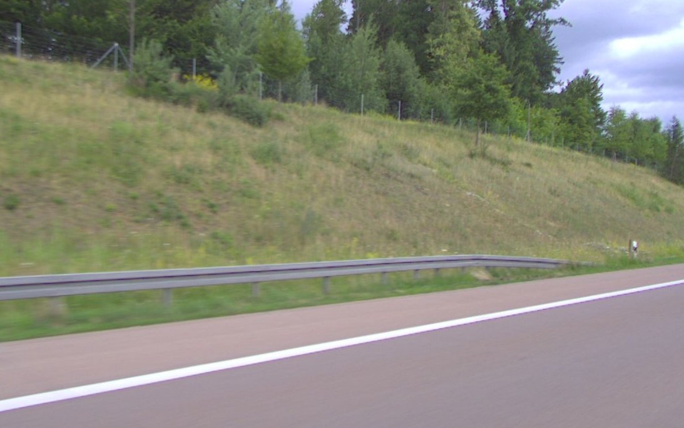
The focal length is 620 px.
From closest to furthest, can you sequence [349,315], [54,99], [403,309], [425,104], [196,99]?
[349,315]
[403,309]
[54,99]
[196,99]
[425,104]

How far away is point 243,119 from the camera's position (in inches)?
1194

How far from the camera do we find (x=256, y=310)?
35.4ft

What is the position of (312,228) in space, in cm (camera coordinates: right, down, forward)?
(-96, 44, 1970)

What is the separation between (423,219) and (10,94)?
17.1m

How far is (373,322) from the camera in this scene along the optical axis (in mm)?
9799

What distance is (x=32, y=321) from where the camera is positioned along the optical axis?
8.17m

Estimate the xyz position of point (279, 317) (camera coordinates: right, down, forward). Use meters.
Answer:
(-1.03, 1.63, 10.12)

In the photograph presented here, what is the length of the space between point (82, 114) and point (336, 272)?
13.3 m

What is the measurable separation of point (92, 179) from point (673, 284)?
52.6 feet

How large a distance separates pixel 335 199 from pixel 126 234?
1113 cm

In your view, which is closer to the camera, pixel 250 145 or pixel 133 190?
pixel 133 190

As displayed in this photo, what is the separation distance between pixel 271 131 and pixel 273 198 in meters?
9.24

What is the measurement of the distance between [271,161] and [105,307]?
16.8 meters

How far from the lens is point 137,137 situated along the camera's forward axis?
21.5 metres

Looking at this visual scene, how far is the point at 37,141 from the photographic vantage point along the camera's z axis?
17842 mm

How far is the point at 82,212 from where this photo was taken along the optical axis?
610 inches

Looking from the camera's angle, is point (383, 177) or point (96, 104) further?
point (383, 177)

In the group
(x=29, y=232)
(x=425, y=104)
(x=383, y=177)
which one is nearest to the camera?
(x=29, y=232)

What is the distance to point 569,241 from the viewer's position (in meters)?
33.8

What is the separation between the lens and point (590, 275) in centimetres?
2054

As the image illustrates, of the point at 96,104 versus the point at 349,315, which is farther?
the point at 96,104

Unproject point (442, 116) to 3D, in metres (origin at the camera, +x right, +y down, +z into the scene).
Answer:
(9.58, -9.13, 63.43)
